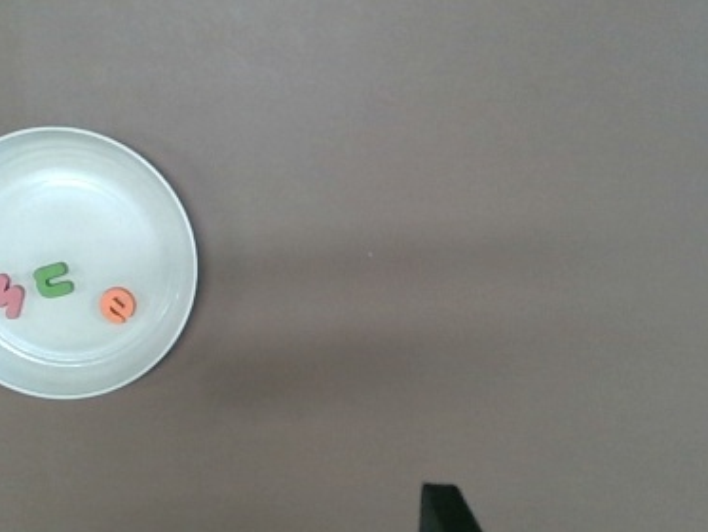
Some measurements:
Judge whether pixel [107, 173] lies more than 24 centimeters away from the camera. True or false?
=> true
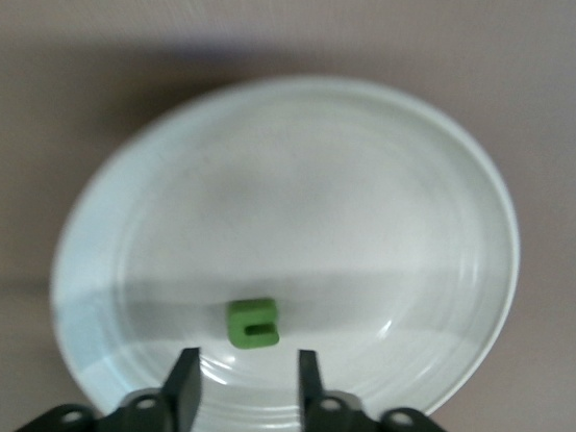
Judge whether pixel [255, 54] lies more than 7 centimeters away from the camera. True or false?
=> true
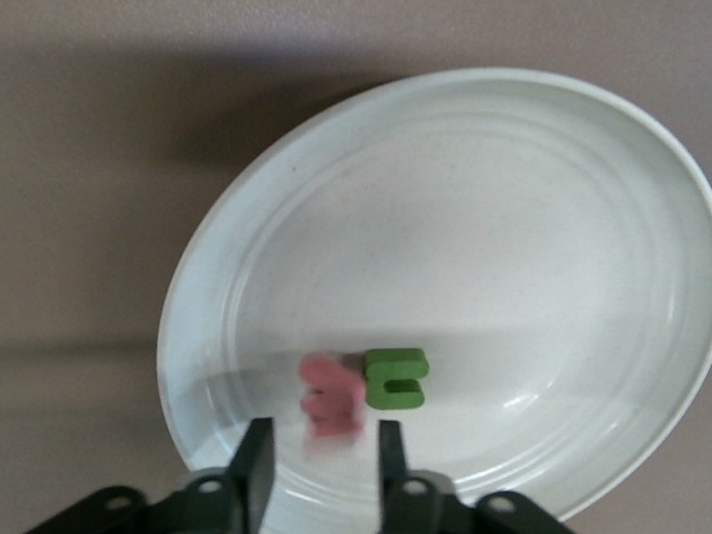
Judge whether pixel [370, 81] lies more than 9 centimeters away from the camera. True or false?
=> true
